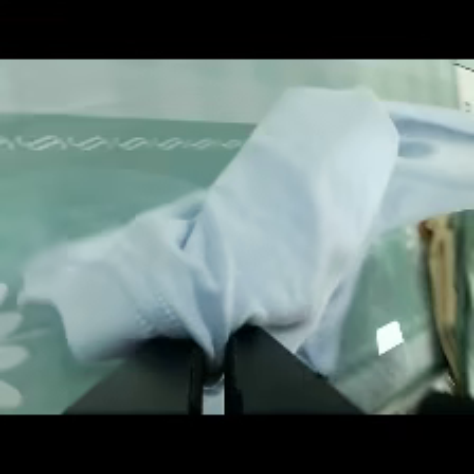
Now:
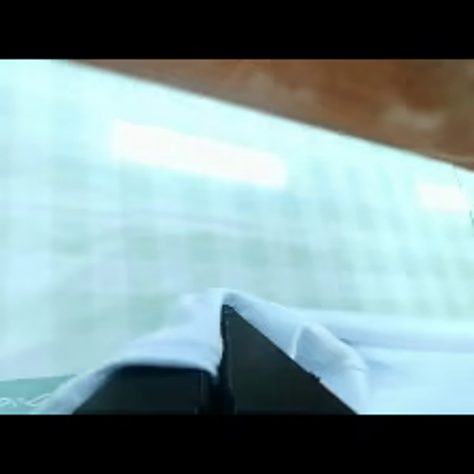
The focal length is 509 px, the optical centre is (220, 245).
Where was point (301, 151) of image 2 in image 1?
out of view
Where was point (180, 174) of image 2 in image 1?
out of view
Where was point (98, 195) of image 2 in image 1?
out of view
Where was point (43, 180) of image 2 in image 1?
out of view
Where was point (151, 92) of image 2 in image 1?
out of view
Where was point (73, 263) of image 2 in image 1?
out of view
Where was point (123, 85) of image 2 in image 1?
out of view
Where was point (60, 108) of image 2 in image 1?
out of view
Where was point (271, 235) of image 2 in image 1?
out of view
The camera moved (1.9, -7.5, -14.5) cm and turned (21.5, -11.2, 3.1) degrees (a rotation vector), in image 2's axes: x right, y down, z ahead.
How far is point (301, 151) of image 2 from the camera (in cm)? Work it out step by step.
Match in image 1: out of view, so can't triangulate
Depth by eye: about 73.9 cm
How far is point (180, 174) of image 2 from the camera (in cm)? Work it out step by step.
Match in image 1: out of view, so can't triangulate
Depth by eye: about 60.2 cm
